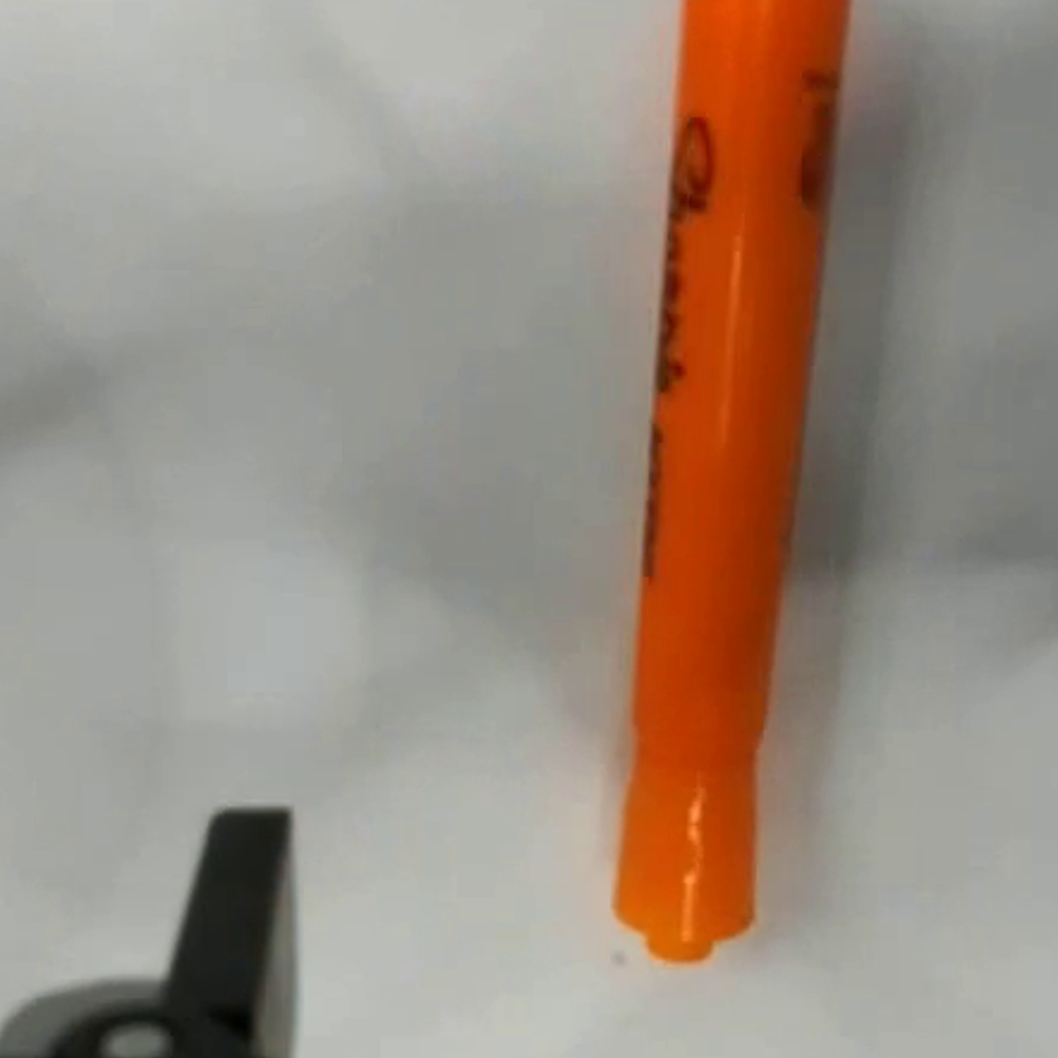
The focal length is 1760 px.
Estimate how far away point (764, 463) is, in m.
0.203
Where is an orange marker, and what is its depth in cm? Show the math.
Pixel: (738, 362)
Edges: (649, 453), (799, 465)
Span in pixels = sqrt((799 - 649)**2 + (465 - 453)**2) = 150 px
Actual span ~ 1.7 cm
Depth = focal length * actual span / span in pixels = 1760 * 1.7 / 150 = 19.9 cm
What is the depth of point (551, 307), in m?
0.220
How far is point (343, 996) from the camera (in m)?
0.257
